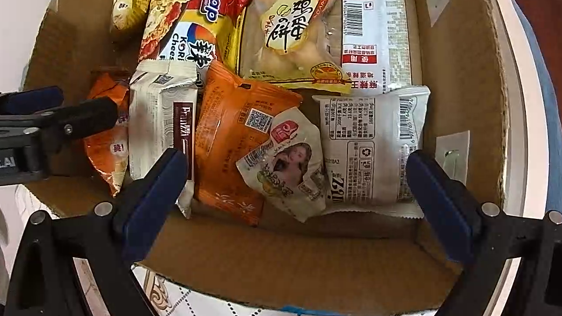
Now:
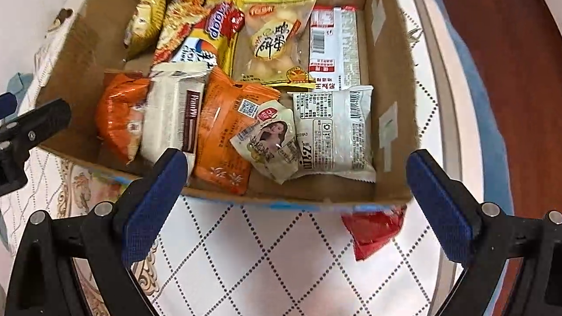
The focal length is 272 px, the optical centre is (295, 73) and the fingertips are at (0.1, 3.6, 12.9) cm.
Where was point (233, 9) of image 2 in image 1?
out of view
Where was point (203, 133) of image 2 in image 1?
[202, 154]
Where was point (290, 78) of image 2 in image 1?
[316, 76]
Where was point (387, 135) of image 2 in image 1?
[449, 165]
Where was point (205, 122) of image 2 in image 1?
[203, 140]
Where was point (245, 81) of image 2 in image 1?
[255, 79]
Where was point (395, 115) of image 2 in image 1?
[466, 141]
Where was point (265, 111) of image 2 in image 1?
[282, 126]
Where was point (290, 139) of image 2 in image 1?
[315, 169]
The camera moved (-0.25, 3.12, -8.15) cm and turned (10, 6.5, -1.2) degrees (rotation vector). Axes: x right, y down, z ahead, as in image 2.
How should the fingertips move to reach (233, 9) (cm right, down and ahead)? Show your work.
Same point in image 1: out of view, so can't triangulate
Depth by eye ~ 32.2 cm
Right of the camera ~ -7.7 cm
Down from the camera ~ -7.9 cm
From the fingertips = (right, down, depth) - fingertips = (-7.7, -7.9, 32.2) - (0.1, 3.6, 12.9) = (-7.8, -11.5, 19.3) cm
Would the fingertips close on that exact spot? no
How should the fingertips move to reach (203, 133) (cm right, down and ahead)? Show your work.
Same point in image 1: (202, 154)
Lens distortion: small
Without the rotation = (202, 154) rotated by (-10, -6.5, 1.2) degrees = (155, 212)
Parallax in y = 212 - 133 = 79 px
Pixels from centre = 212 - 73 = 139 px
Depth = (focal length * move down - pixels from centre * move ahead) / parallax = (272 * 3.12 - 139 * (-8.15)) / 79 = (848.64 - (-1132.85)) / 79 = 1981.49 / 79 = 25.1 cm
Right of the camera ~ -9.0 cm
Down from the camera ~ 5.9 cm
From the fingertips = (right, down, depth) - fingertips = (-9.0, 5.9, 25.1) - (0.1, 3.6, 12.9) = (-9.1, 2.3, 12.2) cm
Would the fingertips close on that exact spot? no
